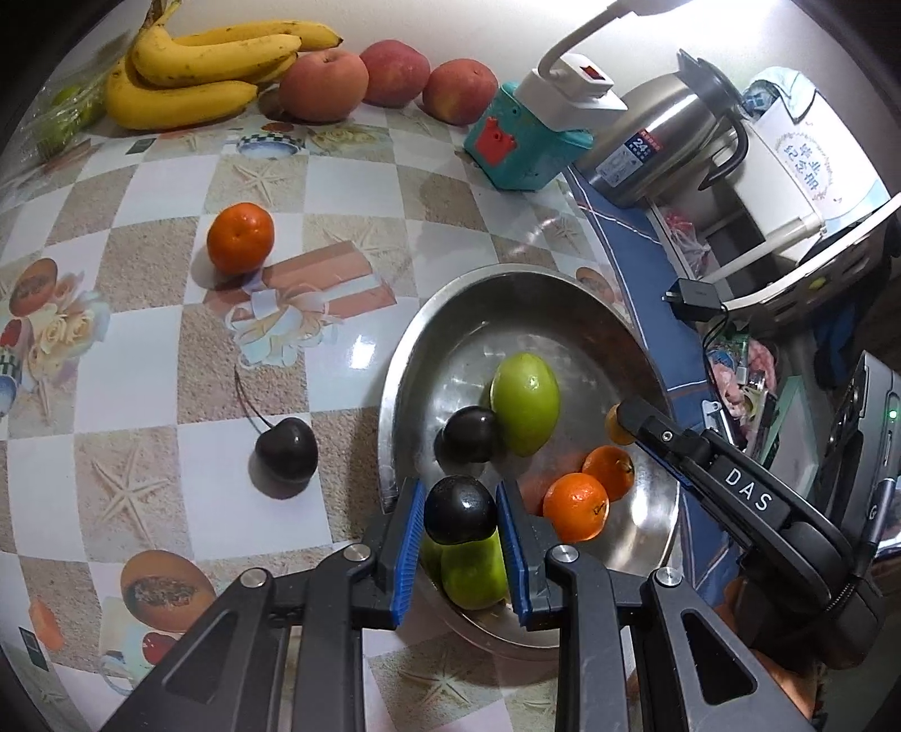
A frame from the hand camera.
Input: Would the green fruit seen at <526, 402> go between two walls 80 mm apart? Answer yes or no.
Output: yes
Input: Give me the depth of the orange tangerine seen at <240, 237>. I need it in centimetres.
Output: 12.7 cm
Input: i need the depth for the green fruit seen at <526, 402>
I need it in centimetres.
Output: 17.0 cm
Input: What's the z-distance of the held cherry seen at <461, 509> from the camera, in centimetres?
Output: 11.1 cm
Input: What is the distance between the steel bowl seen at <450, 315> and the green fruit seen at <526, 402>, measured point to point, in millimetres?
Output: 59 mm
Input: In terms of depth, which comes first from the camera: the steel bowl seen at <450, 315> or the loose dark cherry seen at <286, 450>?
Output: the loose dark cherry
